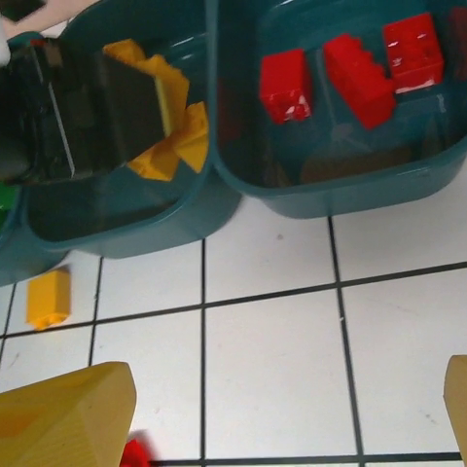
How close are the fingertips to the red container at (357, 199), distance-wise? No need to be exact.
0.15 metres
